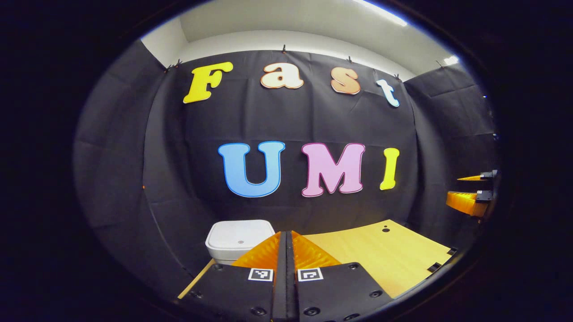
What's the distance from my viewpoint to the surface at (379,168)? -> roughly 74.8 cm
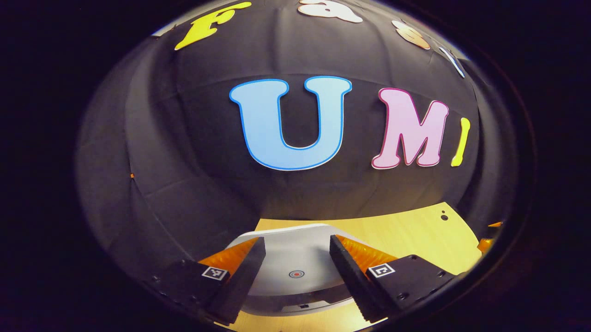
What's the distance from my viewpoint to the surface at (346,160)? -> roughly 44.6 cm
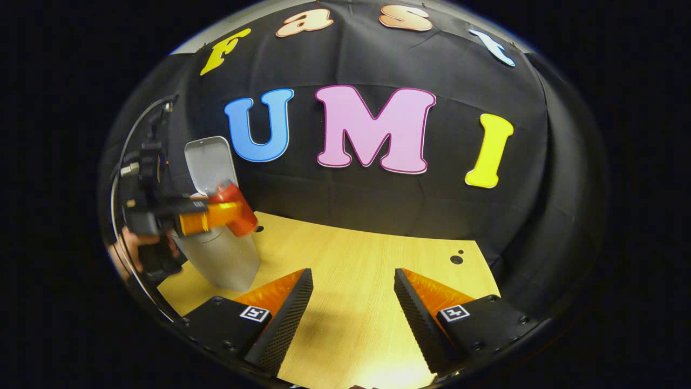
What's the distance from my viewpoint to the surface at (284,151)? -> roughly 58.2 cm
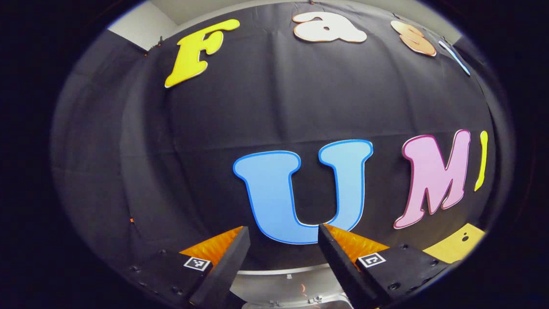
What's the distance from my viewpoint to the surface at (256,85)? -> roughly 35.1 cm
